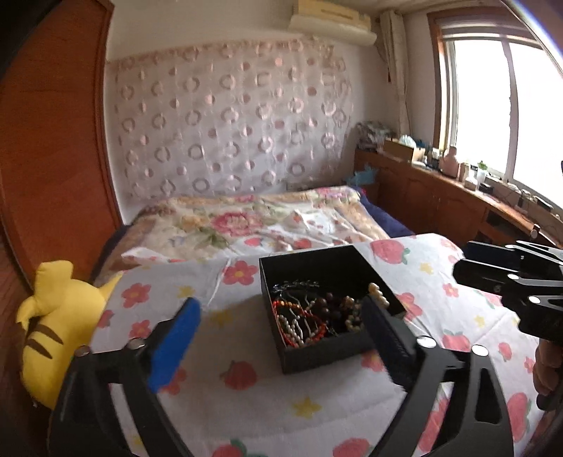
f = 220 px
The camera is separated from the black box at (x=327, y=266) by 11.0 inches.
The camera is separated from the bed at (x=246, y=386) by 6.7 inches.
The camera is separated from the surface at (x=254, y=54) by 54.5 inches.
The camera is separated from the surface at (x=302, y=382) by 6.9 inches.
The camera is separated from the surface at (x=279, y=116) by 68.9 inches.
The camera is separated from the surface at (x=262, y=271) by 9.4 inches.
